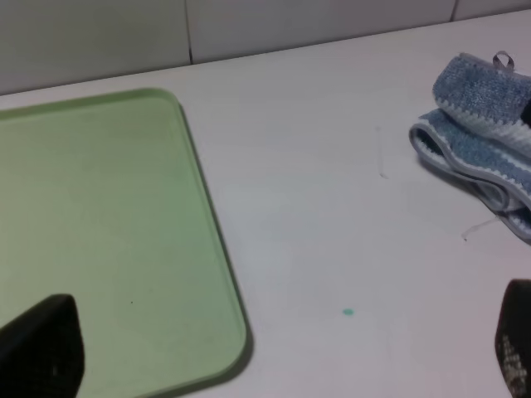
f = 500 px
<question>For alignment with the towel @ column 496, row 172, what lateral step should the arm take, in centimetres? Round it. Leave out the unit. Use signs: + is left.</question>
<answer>-22</answer>
<question>gripper pushed 20 centimetres where it points... still short of the towel @ column 496, row 172? Write 1 for yes and 0 for no.</question>
<answer>1</answer>
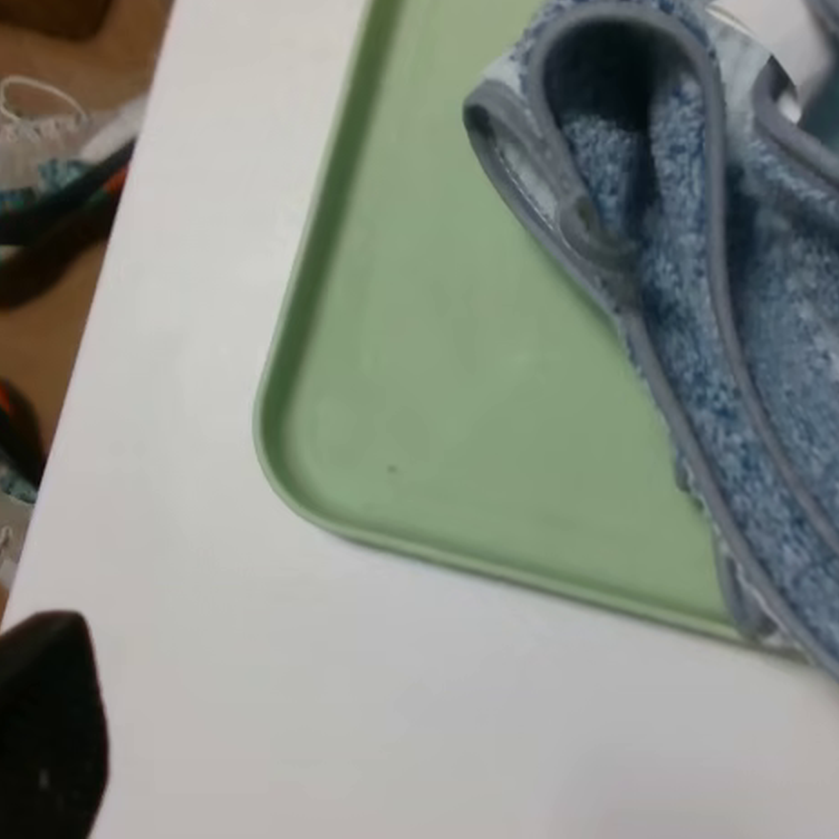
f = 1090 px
<question>For alignment with the towel @ column 818, row 290, what lateral step should the arm take, in centimetres? Round it. Leave out the unit. Use signs: + is left.</question>
<answer>-7</answer>
<question>gripper pushed 30 centimetres where it points... still short of the towel @ column 818, row 290? Write 1 for yes and 0 for no.</question>
<answer>0</answer>
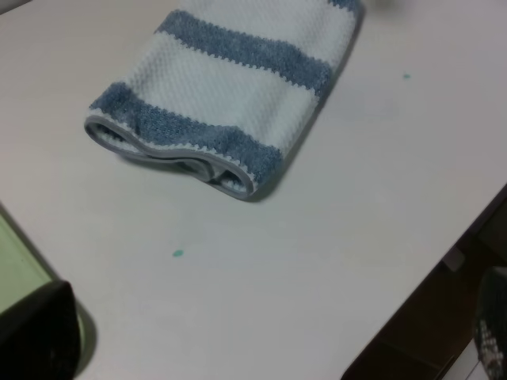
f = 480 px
<question>For alignment with the towel @ column 217, row 100, what lateral step should the arm take, in centimetres? Round it. Leave out the unit. Count left as positive.</question>
<answer>4</answer>
<question>gripper pushed 50 centimetres where it points... still short of the towel @ column 217, row 100? Write 1 for yes and 0 for no.</question>
<answer>0</answer>
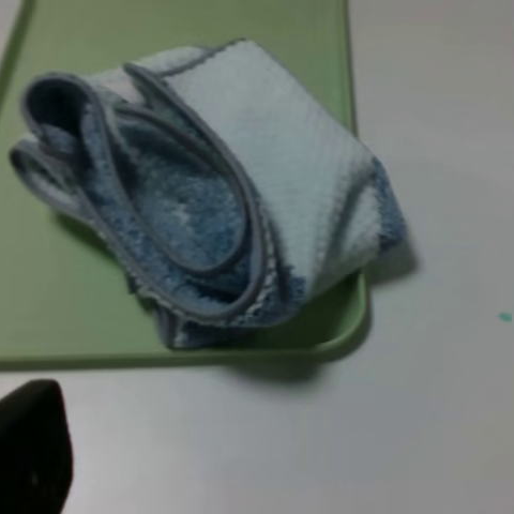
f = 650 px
<question>For alignment with the tray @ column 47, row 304, what lateral step should the arm take, in centimetres? Round it. Leave out the unit. Count left as positive.</question>
<answer>16</answer>
<question>gripper pushed 50 centimetres where it points... still short of the tray? Write 1 for yes and 0 for no.</question>
<answer>0</answer>
